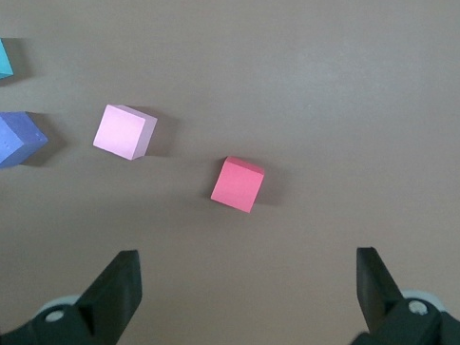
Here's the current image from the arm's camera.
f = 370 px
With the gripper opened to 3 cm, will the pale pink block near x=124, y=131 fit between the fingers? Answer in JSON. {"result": false}
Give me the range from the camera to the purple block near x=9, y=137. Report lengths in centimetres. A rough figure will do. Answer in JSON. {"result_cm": 52}
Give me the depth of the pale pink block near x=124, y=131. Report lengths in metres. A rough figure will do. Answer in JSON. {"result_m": 0.52}
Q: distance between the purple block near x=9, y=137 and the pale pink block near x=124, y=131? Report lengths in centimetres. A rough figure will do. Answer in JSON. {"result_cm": 17}
